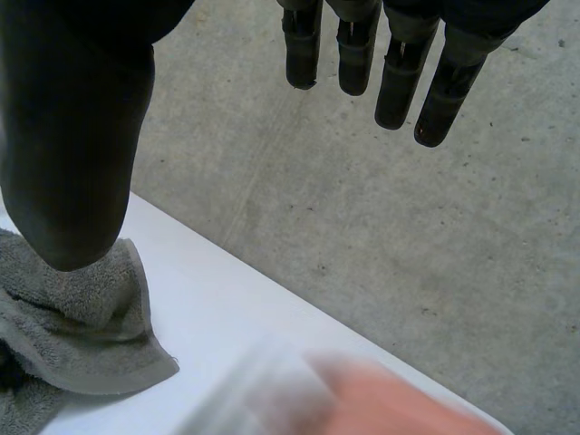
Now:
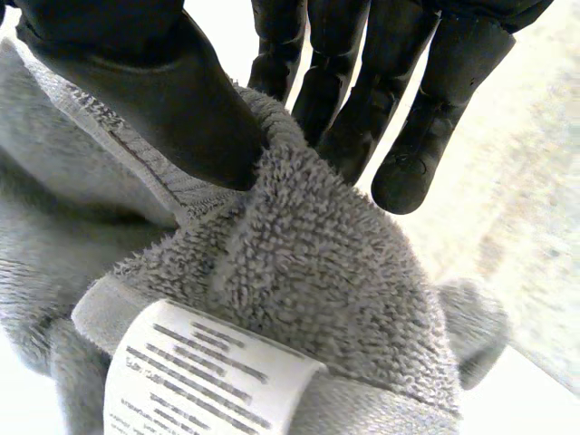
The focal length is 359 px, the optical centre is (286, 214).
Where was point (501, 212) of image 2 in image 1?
[256, 179]
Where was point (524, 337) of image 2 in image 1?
[279, 271]
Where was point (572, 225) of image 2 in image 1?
[298, 185]
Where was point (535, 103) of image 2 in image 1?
[268, 93]
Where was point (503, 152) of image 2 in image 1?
[252, 132]
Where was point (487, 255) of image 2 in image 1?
[250, 214]
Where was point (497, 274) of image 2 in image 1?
[258, 227]
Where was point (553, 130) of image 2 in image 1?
[281, 114]
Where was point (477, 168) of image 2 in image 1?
[236, 145]
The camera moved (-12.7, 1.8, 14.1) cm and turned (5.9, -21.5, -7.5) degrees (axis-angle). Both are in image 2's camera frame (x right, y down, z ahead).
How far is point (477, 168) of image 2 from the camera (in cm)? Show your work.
Match in image 1: (236, 145)
Lens distortion: small
Without the rotation = (236, 145) rotated by (-5.9, 21.5, 7.5) degrees = (379, 185)
Parallax in x = 379 − 477 = -98 px
Pixels from centre = 379 − 286 = 93 px
Depth = (focal length × move right − pixels from centre × move ahead) ÷ parallax = (359 × (-12.7) − 93 × 14.1) ÷ (-98) = (-4559.3 − 1311.3) ÷ (-98) = -5870.6 ÷ (-98) = 59.9 cm
